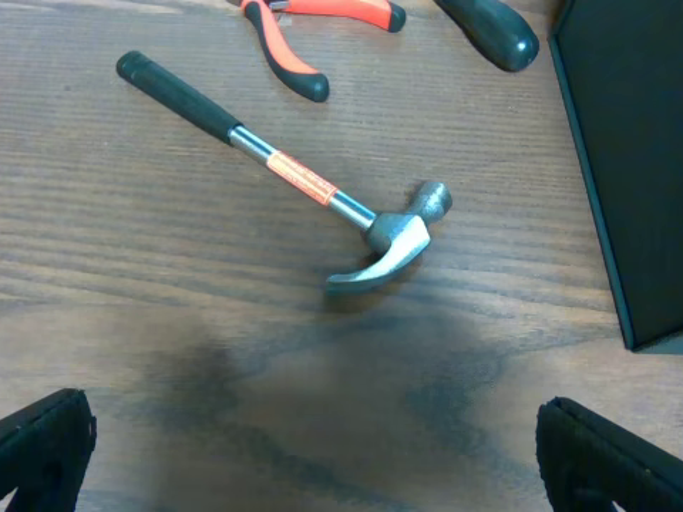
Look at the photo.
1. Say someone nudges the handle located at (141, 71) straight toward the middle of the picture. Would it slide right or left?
Right.
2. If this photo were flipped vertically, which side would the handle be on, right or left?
Left.
